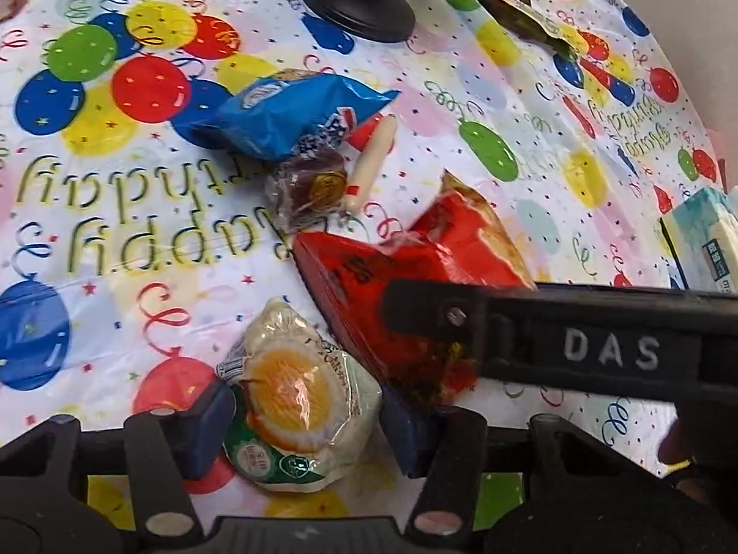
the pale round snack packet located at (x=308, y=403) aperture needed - 2 in
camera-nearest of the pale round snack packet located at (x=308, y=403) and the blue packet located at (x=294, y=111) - The pale round snack packet
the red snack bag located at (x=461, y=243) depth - 6 in
